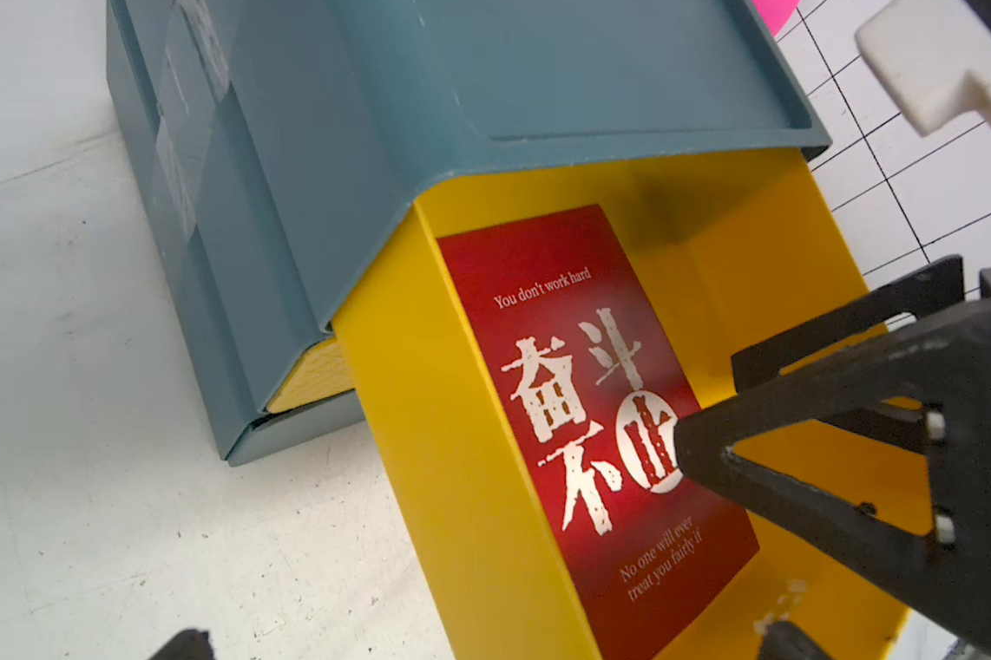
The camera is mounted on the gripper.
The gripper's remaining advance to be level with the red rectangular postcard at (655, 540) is 0.080 m.
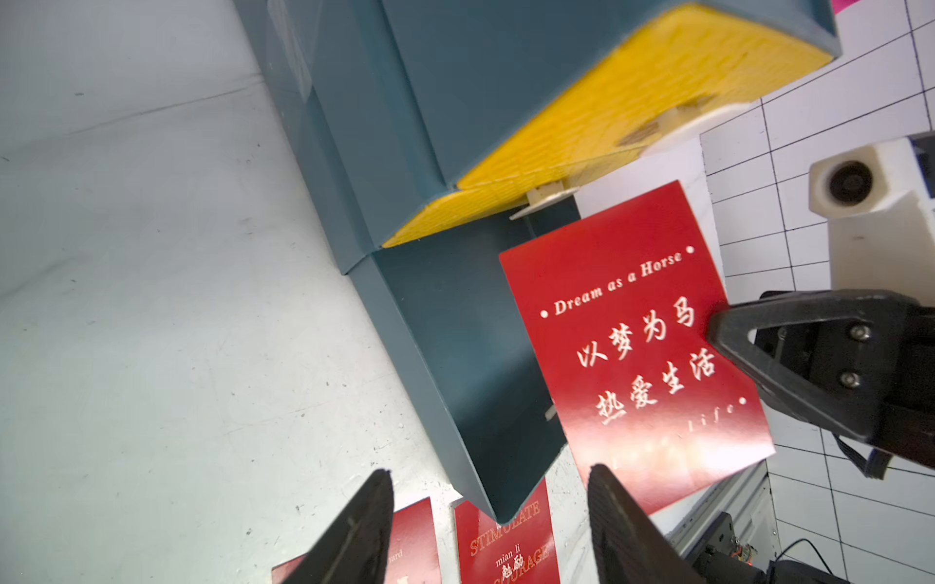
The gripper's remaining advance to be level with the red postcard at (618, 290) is 0.077 m.
